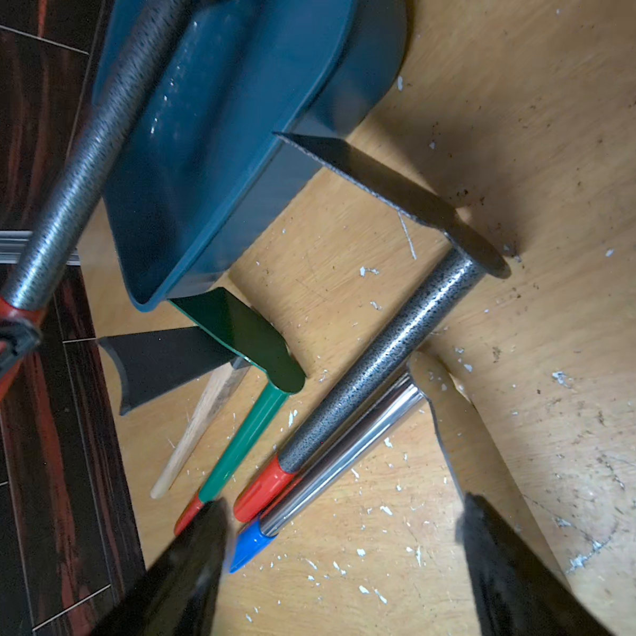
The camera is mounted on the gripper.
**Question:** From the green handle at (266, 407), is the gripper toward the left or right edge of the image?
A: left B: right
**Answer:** B

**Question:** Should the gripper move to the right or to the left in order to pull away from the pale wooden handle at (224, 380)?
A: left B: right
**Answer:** B

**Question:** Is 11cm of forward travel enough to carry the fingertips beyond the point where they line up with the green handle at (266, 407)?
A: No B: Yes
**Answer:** A

